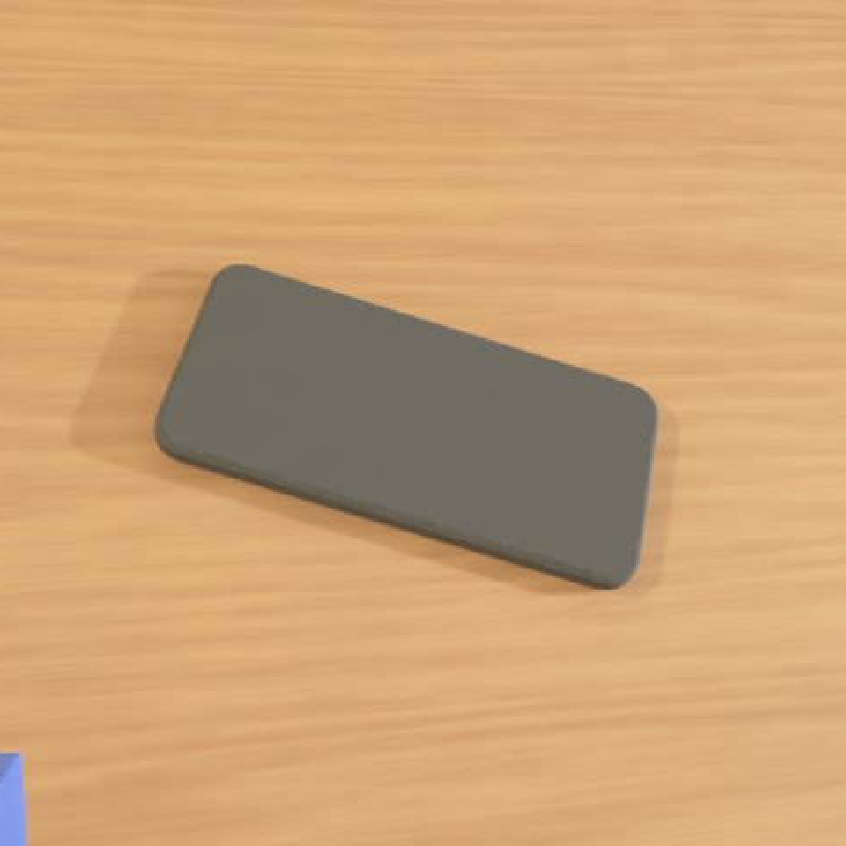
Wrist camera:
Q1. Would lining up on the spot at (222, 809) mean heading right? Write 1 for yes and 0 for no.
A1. 0

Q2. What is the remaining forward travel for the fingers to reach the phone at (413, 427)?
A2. approx. 23.3 cm

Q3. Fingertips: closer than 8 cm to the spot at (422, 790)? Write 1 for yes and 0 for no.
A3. 0

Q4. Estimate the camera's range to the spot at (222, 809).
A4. approx. 29.3 cm

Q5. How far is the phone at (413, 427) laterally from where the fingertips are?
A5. left by 0.5 cm

